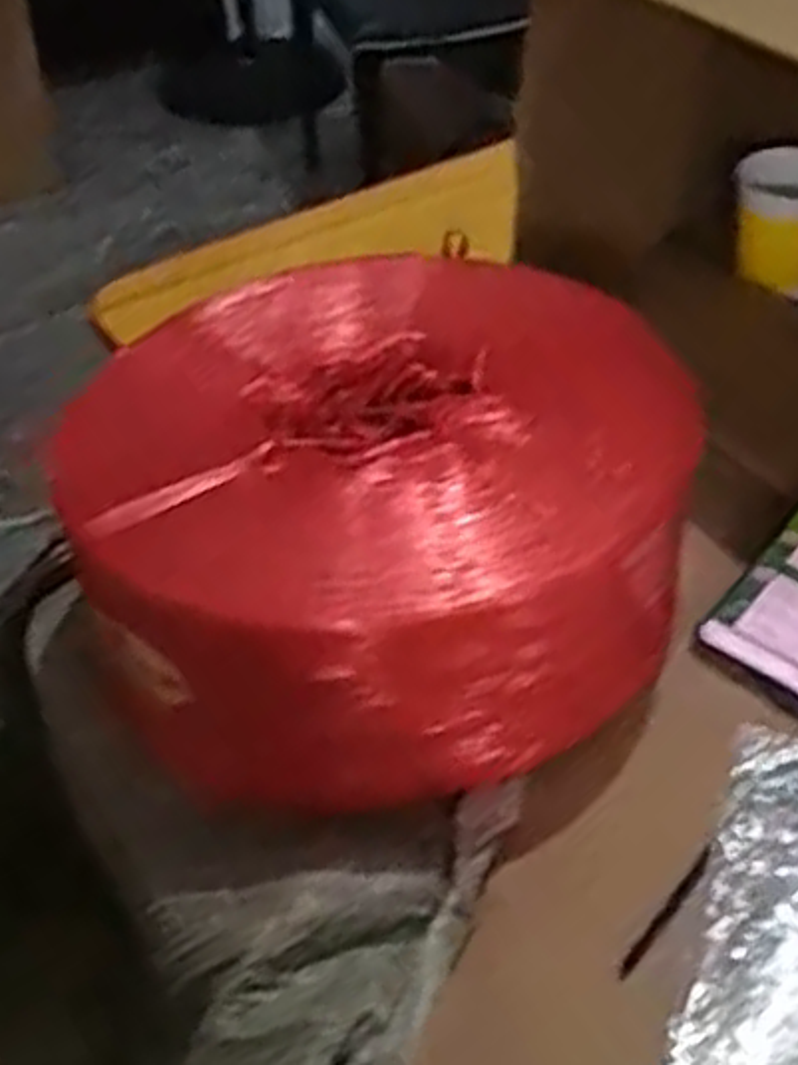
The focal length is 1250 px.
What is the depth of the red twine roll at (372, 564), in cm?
60.0
